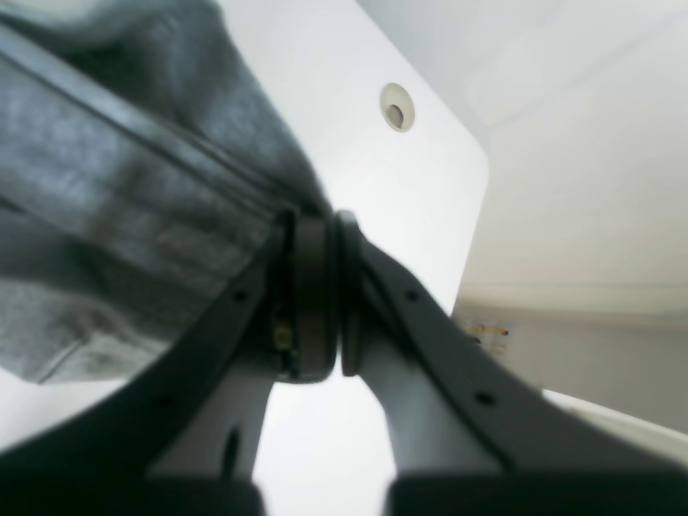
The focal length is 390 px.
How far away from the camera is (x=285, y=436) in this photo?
0.397 m

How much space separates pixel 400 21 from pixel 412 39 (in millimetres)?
34

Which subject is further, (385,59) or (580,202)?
(580,202)

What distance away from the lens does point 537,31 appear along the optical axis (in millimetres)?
546

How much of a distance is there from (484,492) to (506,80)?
705 mm

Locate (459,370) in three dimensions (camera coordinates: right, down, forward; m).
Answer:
(0.018, 0.018, 0.064)

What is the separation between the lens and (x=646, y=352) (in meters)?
1.202

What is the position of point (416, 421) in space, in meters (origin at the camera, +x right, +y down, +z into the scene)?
(0.013, 0.030, 0.072)

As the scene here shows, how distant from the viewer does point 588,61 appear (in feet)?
1.844

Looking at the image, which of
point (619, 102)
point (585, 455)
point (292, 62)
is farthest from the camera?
point (619, 102)

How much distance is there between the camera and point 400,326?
3.01 inches

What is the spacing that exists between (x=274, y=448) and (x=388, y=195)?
32.6 centimetres

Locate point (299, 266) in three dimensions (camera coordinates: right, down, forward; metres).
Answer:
(-0.011, 0.002, 0.097)

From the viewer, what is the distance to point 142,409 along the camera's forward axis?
5.4 centimetres

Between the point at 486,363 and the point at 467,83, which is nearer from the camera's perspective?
the point at 486,363

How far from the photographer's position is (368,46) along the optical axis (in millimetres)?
509

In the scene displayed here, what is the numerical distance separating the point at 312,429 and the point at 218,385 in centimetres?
39.3

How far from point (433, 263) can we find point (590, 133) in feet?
1.197

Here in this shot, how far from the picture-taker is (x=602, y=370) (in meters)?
1.263

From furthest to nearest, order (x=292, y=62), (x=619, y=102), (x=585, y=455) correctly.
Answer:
(x=619, y=102)
(x=292, y=62)
(x=585, y=455)

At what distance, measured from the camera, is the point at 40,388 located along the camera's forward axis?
273 mm

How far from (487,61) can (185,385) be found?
677mm

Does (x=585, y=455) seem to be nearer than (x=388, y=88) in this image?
Yes
